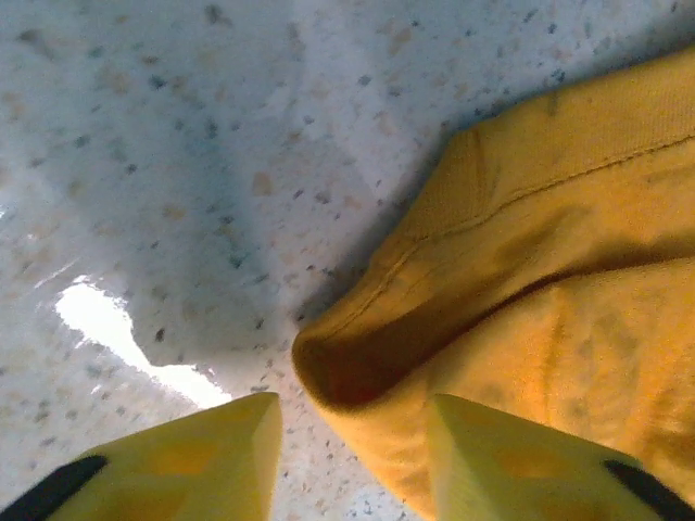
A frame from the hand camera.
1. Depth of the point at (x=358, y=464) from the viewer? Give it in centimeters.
It's 13.1cm away.
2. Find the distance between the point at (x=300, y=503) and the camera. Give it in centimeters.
About 13.2cm.
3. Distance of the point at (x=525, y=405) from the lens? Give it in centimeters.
The camera is 12.2cm from the point at (x=525, y=405).
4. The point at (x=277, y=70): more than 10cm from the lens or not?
Nope.
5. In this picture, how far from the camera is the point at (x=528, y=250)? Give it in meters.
Estimated at 0.104m.
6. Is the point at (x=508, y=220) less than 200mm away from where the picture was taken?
Yep.
